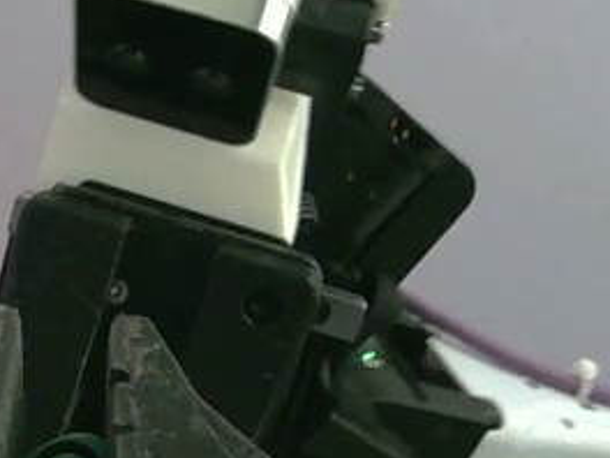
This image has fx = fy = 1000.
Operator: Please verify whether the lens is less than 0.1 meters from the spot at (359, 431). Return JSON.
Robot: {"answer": false}
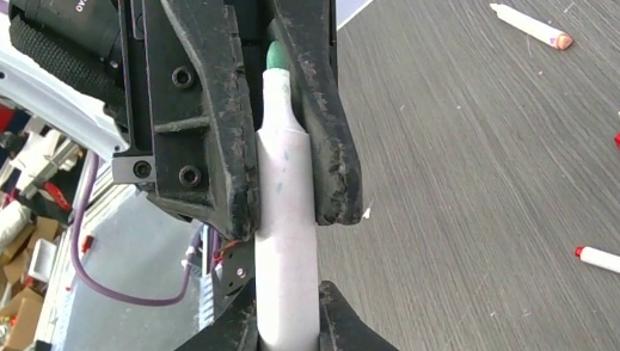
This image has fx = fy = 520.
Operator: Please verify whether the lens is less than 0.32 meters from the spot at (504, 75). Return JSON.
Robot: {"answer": false}
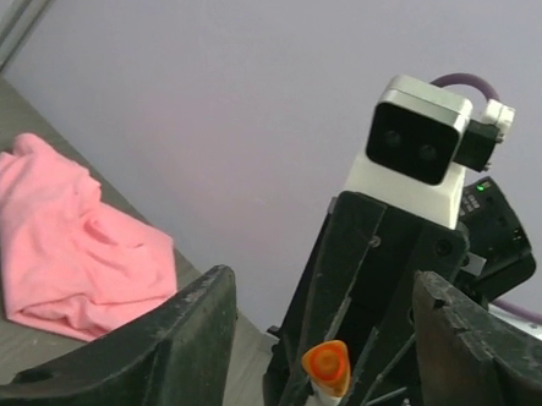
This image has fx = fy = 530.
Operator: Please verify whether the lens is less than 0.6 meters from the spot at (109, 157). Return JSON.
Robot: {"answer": false}
